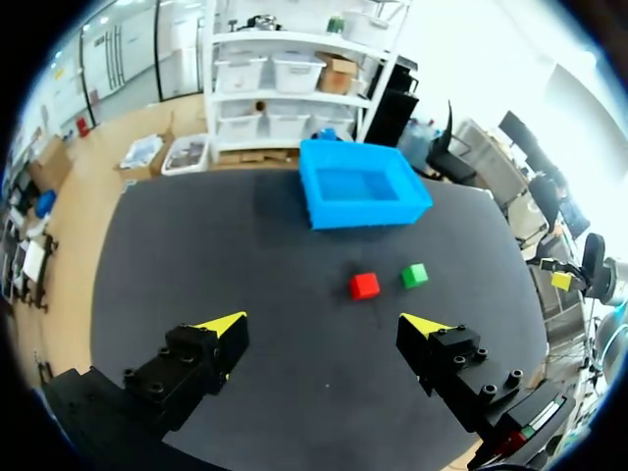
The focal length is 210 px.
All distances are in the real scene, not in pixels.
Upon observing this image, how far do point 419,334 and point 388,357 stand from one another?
0.761 ft

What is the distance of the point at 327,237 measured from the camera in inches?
13.57

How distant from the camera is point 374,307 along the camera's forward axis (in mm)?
297

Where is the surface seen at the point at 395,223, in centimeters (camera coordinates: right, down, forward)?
(14.3, -3.3, 39.0)

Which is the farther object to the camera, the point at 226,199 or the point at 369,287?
the point at 226,199

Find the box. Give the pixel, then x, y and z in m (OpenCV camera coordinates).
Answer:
(363,211), at (0.065, -0.046, 0.328)

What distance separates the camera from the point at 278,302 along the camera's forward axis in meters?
0.273

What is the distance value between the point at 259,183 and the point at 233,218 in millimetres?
95

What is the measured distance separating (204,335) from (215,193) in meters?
0.334

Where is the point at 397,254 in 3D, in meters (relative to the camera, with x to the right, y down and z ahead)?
(0.136, 0.026, 0.359)

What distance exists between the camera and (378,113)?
55.04 inches

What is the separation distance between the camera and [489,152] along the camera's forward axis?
79.99 inches

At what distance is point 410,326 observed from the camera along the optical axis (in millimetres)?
87

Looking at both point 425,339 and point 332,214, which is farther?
point 332,214

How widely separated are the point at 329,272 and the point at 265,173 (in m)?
0.240

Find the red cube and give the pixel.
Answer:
(365, 287)

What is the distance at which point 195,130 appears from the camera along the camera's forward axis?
161.9 centimetres

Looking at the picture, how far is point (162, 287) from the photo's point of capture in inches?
9.26

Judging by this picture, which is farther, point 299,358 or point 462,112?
point 462,112
